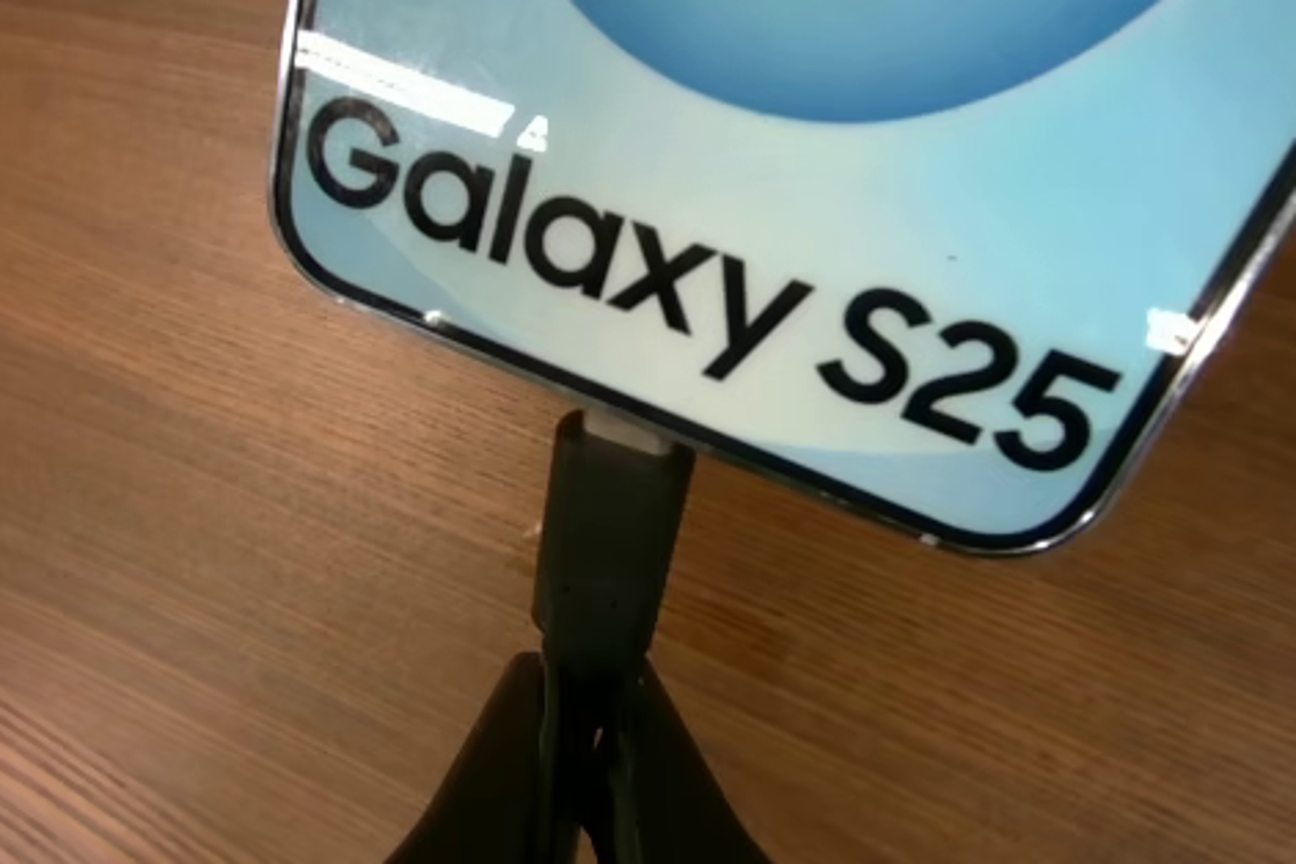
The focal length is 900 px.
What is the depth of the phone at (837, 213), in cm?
6.4
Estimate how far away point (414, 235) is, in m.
0.072
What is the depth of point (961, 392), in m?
0.063
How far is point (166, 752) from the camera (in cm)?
30.0
